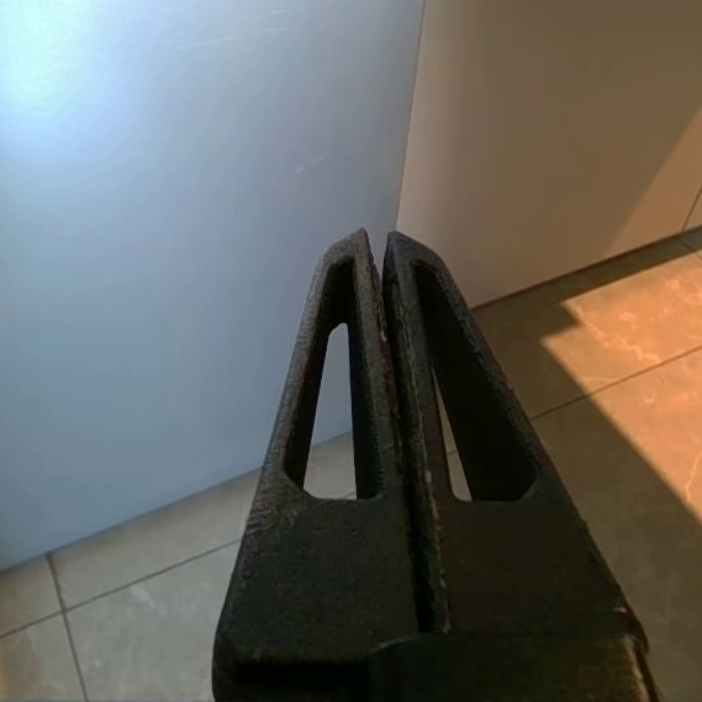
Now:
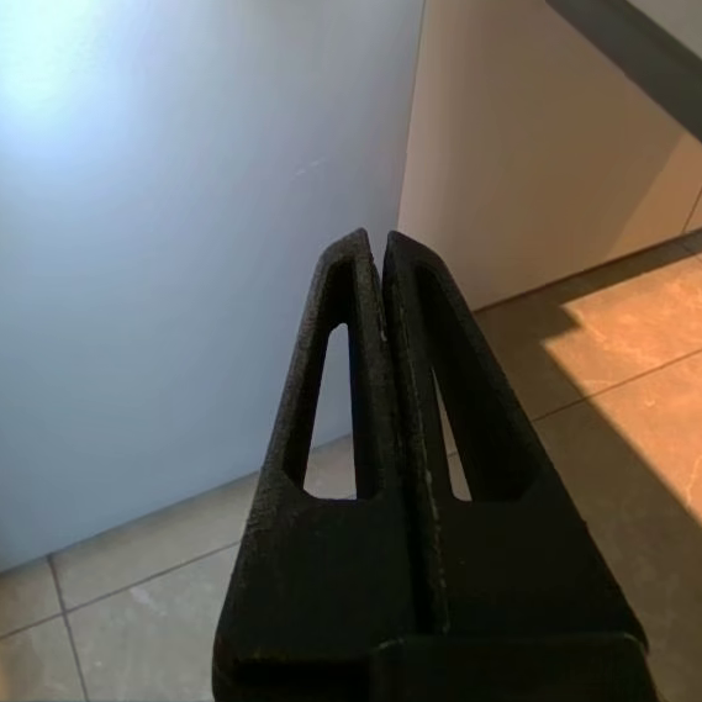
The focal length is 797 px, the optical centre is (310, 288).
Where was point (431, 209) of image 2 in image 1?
[430, 207]
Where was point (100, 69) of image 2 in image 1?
[100, 67]
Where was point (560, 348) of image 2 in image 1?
[559, 346]
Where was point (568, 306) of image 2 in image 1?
[567, 303]
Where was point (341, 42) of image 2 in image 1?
[342, 39]
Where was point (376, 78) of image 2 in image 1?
[378, 75]
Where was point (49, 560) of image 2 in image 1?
[48, 558]
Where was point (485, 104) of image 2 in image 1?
[486, 101]
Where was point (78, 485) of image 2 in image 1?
[77, 484]
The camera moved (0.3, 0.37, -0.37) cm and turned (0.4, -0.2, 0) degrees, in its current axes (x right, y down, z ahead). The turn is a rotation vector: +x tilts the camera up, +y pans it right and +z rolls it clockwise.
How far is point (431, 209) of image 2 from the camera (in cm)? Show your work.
In image 1: (430, 207)
Lens distortion: small
With the camera's turn undone = (430, 207) rotated by (-0.4, 0.2, 0) degrees = (433, 213)
Shift in y = 213 - 209 = 4 px, too small to triangulate
Depth by eye ≈ 96.8 cm
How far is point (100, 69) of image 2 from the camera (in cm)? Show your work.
In image 1: (100, 67)
Lens distortion: small
With the camera's turn undone = (100, 67) rotated by (-0.4, 0.2, 0) degrees = (103, 73)
Shift in y = 73 - 69 = 4 px, too small to triangulate
Depth by eye ≈ 60.4 cm
